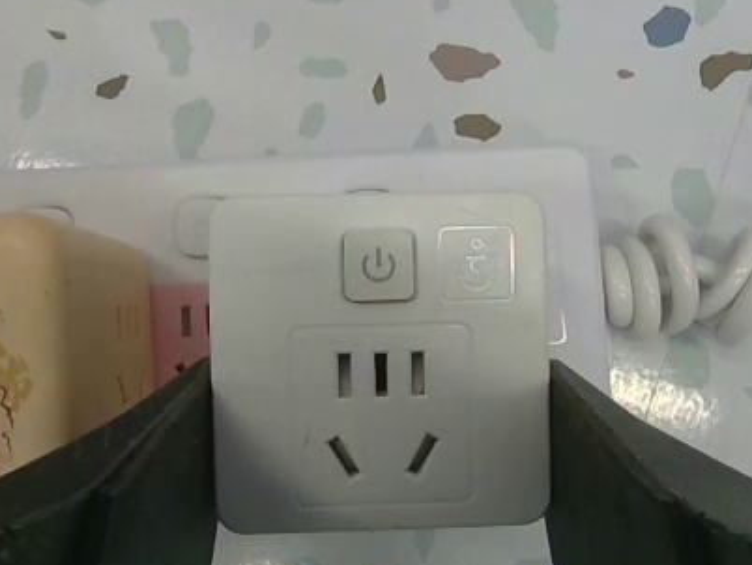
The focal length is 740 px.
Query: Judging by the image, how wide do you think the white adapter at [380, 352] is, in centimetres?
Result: approximately 5.7 cm
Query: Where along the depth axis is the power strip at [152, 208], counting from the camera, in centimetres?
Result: approximately 20.3 cm
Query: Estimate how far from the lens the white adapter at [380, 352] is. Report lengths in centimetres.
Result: approximately 12.7 cm
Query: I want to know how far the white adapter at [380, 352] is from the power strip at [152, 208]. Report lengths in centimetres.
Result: approximately 10.5 cm
